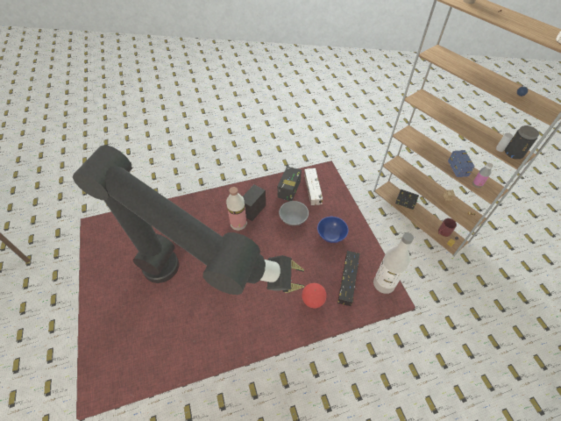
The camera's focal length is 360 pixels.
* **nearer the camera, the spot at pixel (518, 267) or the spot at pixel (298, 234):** the spot at pixel (298, 234)
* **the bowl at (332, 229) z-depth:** 1.4 m
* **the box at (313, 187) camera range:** 1.5 m
